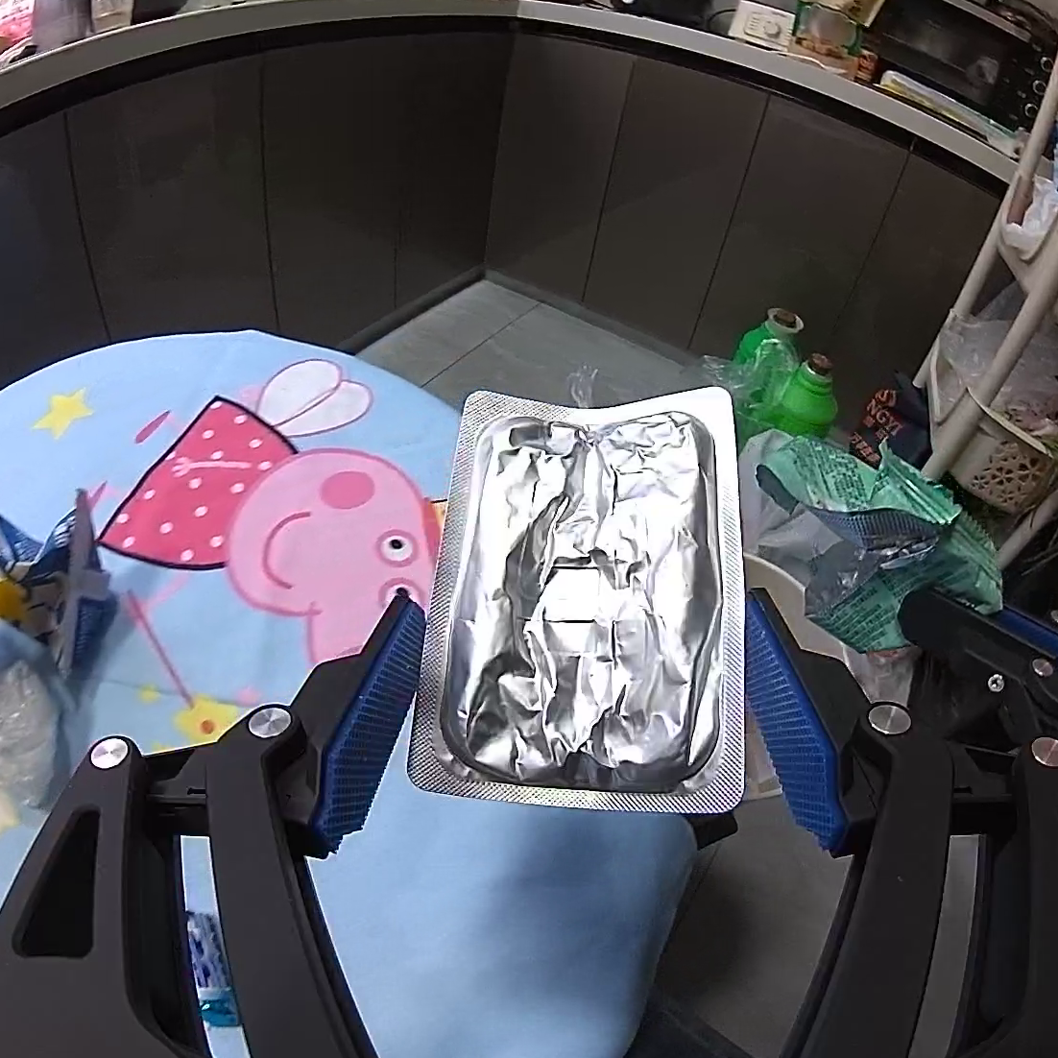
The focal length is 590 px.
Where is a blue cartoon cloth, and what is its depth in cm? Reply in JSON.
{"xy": [492, 933], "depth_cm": 16.2}
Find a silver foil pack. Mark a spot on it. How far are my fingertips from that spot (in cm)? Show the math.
Where the fingertips would meet: at (582, 617), depth ≈ 13.1 cm
Silver foil pack: at (584, 621), depth ≈ 11.2 cm
Forward = object depth − fingertip depth = 11.2 − 13.1 = -1.9 cm
Right of the fingertips ≈ 0.0 cm
Down from the fingertips ≈ -0.4 cm
Distance = √(forward² + right² + down²) = √((-1.9)² + 0.0² + (-0.4)²) = 1.9 cm
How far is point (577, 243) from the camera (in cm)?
139.0
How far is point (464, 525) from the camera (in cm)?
12.7
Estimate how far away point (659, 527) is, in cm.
12.1
